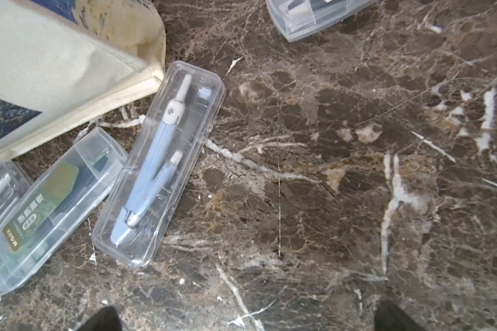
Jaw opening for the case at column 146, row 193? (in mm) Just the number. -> 47
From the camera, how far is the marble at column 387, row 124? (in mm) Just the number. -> 176
